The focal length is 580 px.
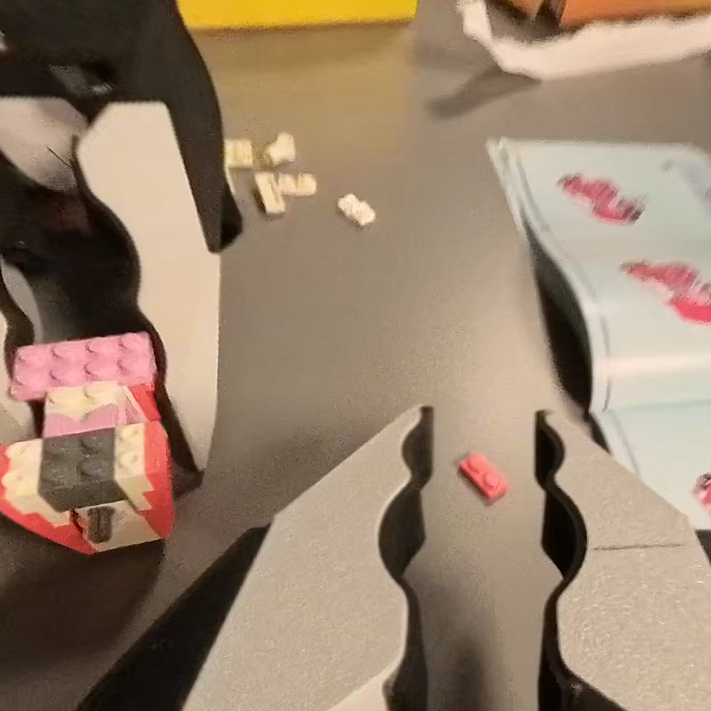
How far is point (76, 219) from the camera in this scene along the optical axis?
239 millimetres

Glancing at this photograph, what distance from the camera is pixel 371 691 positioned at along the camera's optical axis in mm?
64

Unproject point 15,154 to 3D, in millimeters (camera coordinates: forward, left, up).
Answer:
(210, 91, 53)

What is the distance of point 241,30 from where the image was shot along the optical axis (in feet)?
1.370

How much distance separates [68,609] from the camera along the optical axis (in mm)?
166

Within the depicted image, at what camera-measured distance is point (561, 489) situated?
95mm

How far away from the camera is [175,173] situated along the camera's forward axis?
190 millimetres

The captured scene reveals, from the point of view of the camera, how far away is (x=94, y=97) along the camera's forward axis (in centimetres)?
19.4

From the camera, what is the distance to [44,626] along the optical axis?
0.163 m

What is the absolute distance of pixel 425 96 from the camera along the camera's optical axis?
0.370 m
